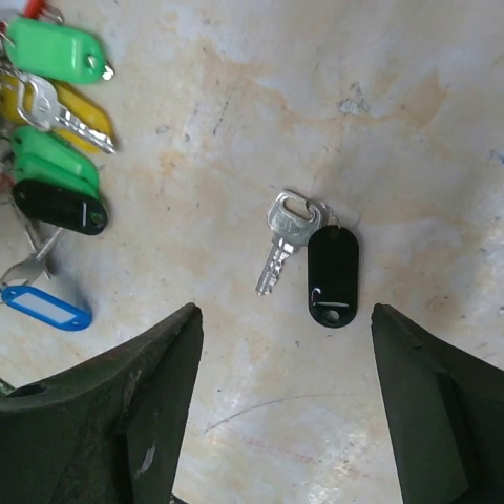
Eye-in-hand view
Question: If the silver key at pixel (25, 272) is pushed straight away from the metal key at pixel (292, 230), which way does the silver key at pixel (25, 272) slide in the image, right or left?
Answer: left

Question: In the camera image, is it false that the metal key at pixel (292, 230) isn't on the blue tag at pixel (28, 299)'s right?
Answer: yes

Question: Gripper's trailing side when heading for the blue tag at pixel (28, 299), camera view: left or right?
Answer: right

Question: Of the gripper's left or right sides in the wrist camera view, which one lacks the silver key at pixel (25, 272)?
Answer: right

